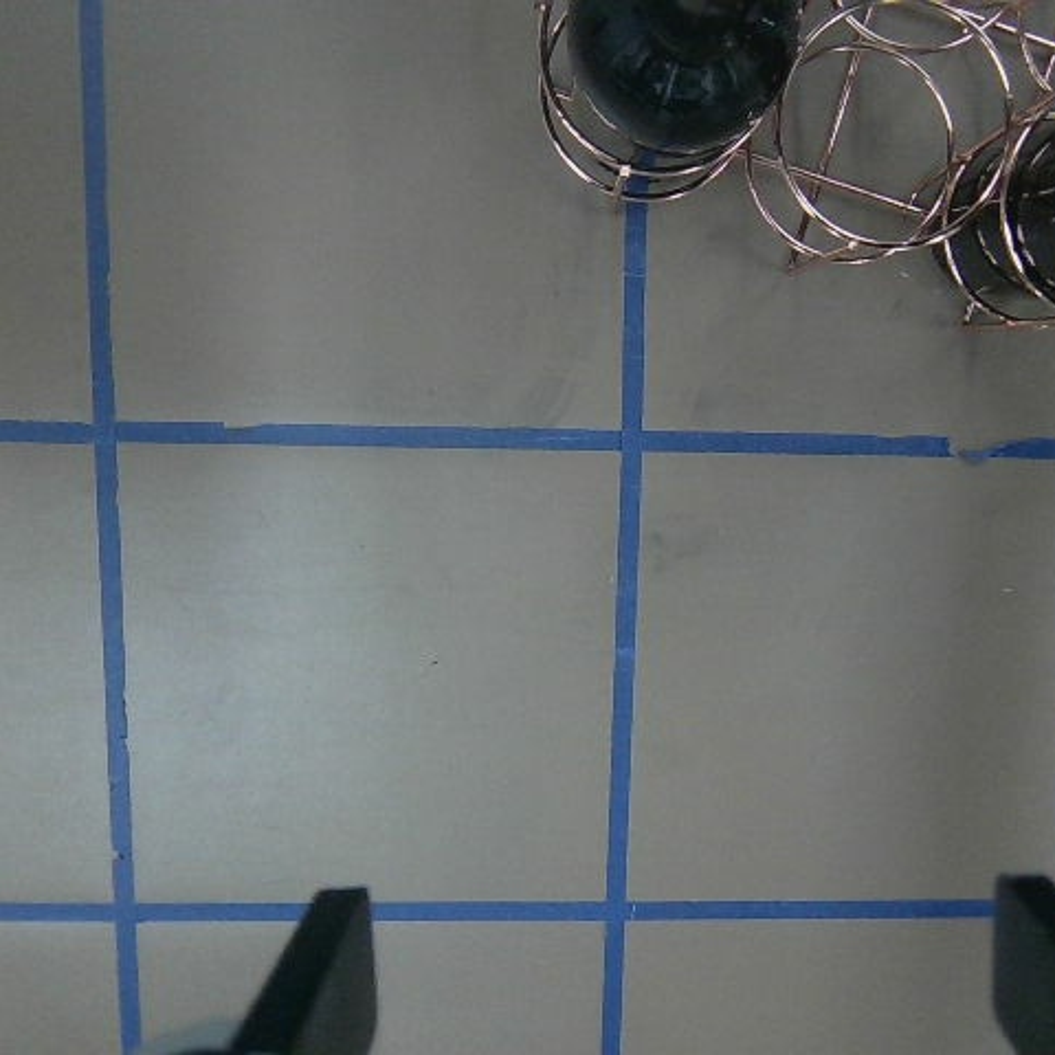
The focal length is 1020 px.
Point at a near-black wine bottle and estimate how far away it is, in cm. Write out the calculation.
Position in the image: (680, 75)
Edges: (576, 76), (787, 76)
Apparent span = 787 − 576 = 211 px
Real span ≈ 6.4 cm
Depth = focal length × real span / apparent span = 1020 × 6.4 / 211 = 30.9 cm
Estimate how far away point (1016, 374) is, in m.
0.48
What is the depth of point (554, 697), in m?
0.50
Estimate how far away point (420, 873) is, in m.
0.51
